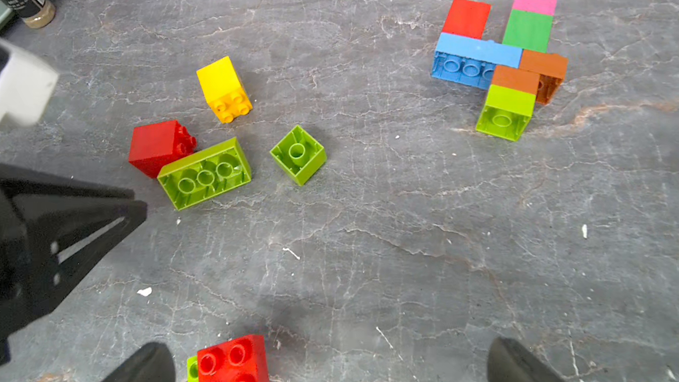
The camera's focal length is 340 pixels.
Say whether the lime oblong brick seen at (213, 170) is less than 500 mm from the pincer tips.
yep
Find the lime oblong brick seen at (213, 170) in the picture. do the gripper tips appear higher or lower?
lower
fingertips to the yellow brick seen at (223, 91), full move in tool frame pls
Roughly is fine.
left: 94 mm; up: 10 mm; forward: 224 mm
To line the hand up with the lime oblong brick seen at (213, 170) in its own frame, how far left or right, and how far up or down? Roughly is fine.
left: 95 mm; down: 38 mm
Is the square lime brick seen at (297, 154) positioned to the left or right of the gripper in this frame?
left
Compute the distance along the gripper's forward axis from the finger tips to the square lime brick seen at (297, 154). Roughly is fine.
188 mm
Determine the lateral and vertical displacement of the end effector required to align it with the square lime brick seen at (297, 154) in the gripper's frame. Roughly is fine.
left: 29 mm; down: 29 mm
